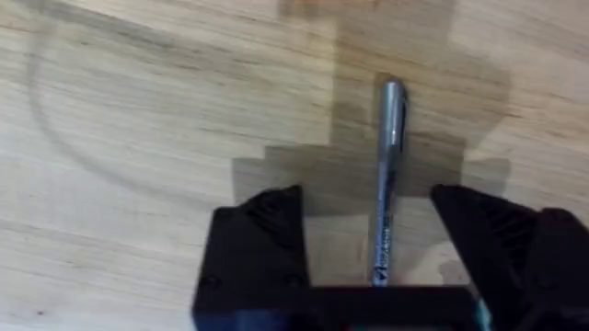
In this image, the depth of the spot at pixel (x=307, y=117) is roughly 7 inches.
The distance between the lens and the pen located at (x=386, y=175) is 8 inches.
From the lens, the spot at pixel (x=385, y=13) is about 7 inches away.
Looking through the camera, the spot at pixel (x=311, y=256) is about 9 inches away.
